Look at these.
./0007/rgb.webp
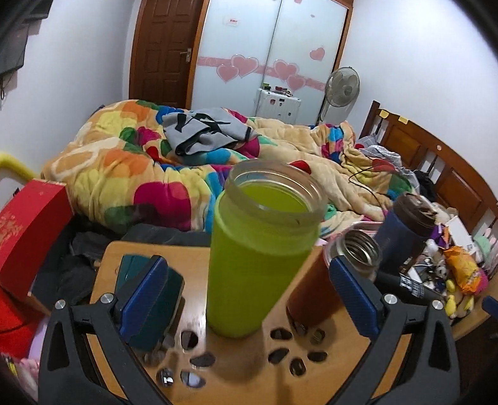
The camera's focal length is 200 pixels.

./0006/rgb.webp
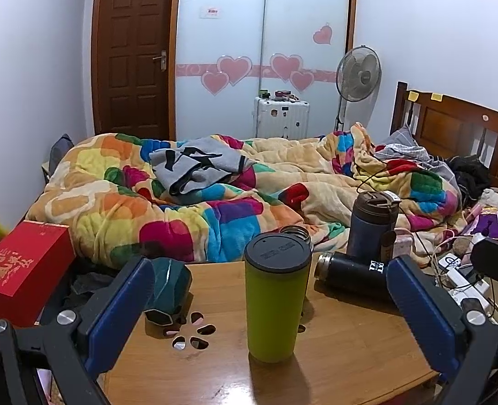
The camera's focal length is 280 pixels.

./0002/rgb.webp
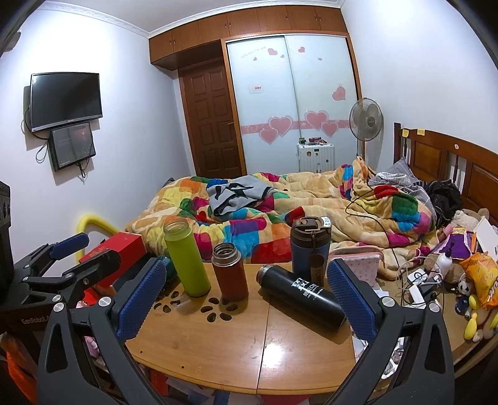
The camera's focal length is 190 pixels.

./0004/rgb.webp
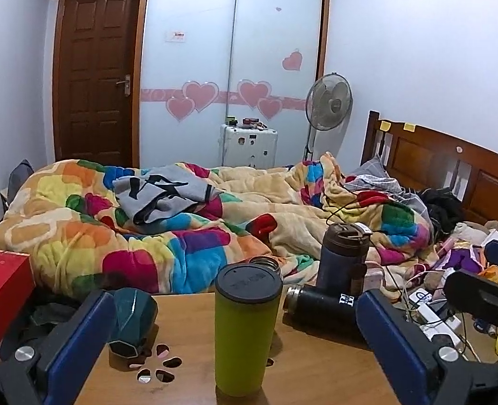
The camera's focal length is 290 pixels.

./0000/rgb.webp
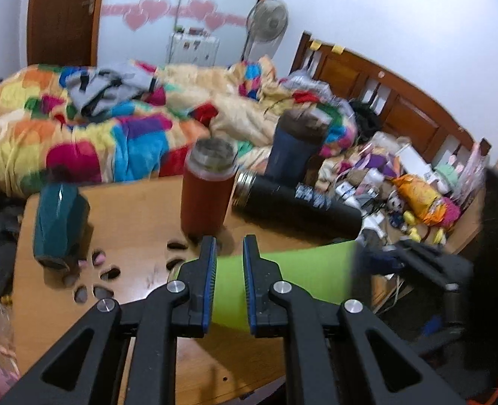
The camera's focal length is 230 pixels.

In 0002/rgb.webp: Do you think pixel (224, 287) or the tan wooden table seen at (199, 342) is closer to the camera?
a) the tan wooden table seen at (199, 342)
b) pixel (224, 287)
a)
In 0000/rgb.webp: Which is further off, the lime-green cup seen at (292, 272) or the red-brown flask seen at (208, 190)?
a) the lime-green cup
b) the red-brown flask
b)
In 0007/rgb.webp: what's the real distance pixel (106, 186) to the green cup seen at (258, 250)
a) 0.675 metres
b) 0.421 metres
b)
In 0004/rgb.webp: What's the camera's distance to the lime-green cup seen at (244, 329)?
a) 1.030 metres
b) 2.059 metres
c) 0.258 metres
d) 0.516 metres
c)
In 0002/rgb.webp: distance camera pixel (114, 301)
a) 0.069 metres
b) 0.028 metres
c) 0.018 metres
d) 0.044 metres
a)
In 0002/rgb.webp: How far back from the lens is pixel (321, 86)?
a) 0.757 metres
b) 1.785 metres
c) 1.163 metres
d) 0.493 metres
b)
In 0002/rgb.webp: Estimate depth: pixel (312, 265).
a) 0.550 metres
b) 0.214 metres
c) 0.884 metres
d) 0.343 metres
d)
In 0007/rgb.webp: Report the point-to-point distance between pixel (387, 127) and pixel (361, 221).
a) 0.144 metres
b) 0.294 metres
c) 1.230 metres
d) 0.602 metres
c)
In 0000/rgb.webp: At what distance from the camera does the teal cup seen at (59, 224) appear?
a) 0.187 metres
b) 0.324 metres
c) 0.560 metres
a)
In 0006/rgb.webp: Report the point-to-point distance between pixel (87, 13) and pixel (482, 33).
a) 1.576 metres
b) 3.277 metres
b)
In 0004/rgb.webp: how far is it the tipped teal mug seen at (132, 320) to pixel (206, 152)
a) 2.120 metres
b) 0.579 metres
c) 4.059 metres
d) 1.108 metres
a)
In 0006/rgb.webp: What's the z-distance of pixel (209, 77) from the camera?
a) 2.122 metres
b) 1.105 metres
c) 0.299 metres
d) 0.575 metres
a)
